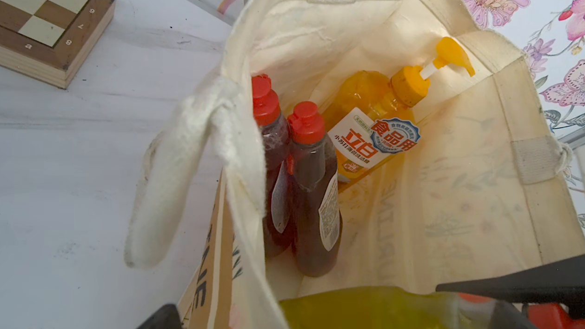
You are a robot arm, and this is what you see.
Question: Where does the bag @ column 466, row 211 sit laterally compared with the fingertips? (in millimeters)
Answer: The left/right gap between the gripper fingers and the bag @ column 466, row 211 measures 118 millimeters right.

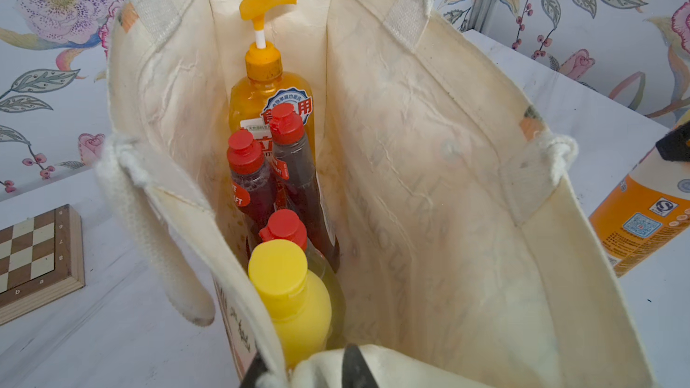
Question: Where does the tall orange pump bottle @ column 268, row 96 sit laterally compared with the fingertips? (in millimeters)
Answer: The left/right gap between the gripper fingers and the tall orange pump bottle @ column 268, row 96 measures 39 millimeters left.

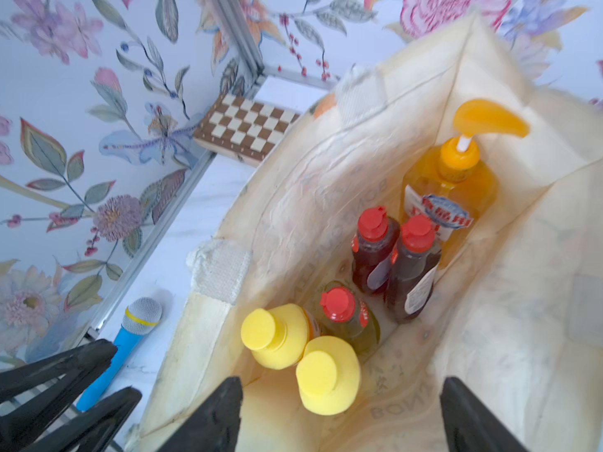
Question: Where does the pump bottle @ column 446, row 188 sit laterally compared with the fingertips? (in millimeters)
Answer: The left/right gap between the gripper fingers and the pump bottle @ column 446, row 188 measures 103 millimeters right.

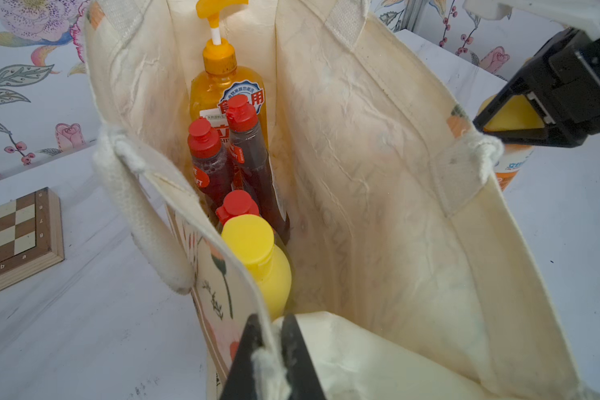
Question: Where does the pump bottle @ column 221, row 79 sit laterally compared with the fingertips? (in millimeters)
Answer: The left/right gap between the gripper fingers and the pump bottle @ column 221, row 79 measures 55 millimeters left.

